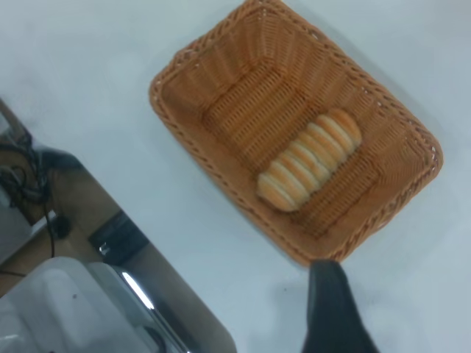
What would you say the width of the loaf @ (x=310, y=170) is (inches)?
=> about 2.5 inches
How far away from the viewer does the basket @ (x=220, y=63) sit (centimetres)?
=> about 56.6 centimetres
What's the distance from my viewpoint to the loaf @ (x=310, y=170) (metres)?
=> about 0.517 metres
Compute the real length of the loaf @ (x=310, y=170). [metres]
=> about 0.141 metres
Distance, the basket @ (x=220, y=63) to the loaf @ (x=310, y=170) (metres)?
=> about 0.178 metres
